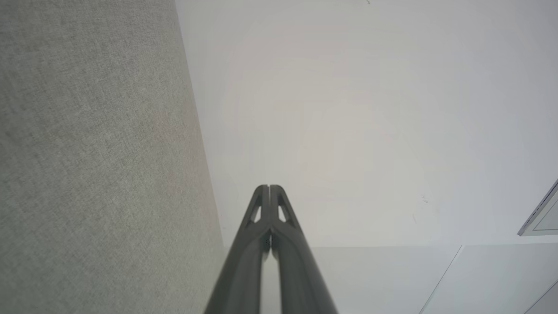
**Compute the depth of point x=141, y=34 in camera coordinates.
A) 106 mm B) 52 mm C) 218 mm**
C)

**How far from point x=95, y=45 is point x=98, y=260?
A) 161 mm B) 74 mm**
A)

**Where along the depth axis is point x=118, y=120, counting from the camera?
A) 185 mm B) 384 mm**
A)

